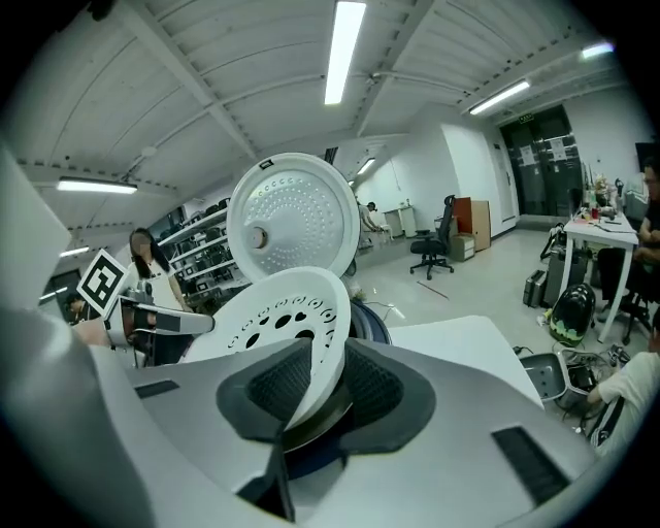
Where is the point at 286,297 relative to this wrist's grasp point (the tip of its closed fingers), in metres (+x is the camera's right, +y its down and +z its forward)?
(-0.051, -0.001, 0.107)

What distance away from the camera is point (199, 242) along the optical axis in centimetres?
251.8

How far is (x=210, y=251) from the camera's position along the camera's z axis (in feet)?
8.69

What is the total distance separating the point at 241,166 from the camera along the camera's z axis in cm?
252.0

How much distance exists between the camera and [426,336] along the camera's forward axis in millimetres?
350

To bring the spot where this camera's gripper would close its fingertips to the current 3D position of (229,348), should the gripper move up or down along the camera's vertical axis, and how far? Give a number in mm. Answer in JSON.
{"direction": "down", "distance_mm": 72}

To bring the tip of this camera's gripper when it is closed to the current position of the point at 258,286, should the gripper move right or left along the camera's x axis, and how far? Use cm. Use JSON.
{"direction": "left", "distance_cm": 9.9}

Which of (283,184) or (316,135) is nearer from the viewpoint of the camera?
(283,184)

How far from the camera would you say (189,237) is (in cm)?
273.2

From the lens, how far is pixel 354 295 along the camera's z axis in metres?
2.33

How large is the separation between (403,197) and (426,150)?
132.9 cm

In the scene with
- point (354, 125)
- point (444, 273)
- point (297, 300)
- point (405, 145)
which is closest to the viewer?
point (297, 300)

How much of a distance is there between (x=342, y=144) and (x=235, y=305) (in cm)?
359.1

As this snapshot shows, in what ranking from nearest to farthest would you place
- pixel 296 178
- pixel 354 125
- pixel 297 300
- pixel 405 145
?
pixel 297 300 → pixel 296 178 → pixel 354 125 → pixel 405 145

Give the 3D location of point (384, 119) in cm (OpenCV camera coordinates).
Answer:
(110.7, -277.5, 233.4)

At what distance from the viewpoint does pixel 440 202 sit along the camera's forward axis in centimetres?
254.5

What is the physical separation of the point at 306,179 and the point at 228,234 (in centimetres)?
19.6

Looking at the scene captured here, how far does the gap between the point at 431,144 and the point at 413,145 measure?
539 mm

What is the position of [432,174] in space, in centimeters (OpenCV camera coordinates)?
(206.8, -169.2, 250.8)

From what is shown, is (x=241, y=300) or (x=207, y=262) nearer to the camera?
(x=241, y=300)

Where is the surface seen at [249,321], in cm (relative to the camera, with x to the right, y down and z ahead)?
(-12.0, 9.3, 21.5)

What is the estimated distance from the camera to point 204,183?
8.172ft

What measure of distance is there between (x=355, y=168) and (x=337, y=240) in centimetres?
547.7

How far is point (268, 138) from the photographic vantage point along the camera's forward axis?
7.364 feet

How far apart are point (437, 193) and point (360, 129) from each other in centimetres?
192.0

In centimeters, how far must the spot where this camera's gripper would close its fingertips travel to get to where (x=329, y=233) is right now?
19.1

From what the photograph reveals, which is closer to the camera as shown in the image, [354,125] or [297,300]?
[297,300]
